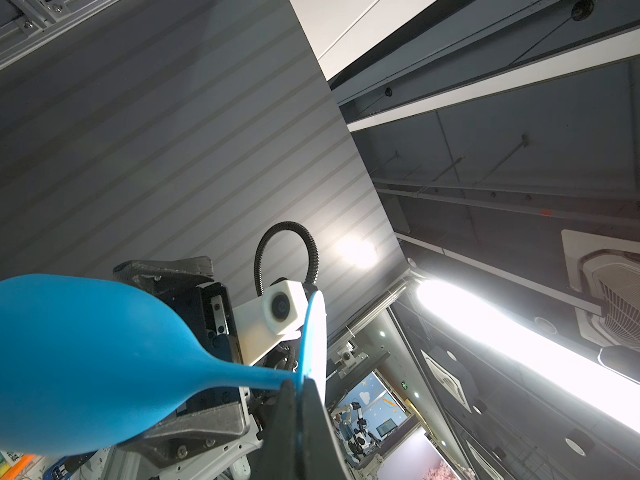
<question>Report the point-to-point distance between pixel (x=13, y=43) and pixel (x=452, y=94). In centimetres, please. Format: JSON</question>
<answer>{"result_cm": 200.5}</answer>
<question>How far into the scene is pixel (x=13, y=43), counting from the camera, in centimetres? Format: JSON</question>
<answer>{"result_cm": 46.4}</answer>
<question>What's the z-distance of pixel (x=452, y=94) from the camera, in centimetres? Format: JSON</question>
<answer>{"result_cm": 178.9}</answer>
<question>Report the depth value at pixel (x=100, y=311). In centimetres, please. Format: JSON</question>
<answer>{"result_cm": 11.3}</answer>
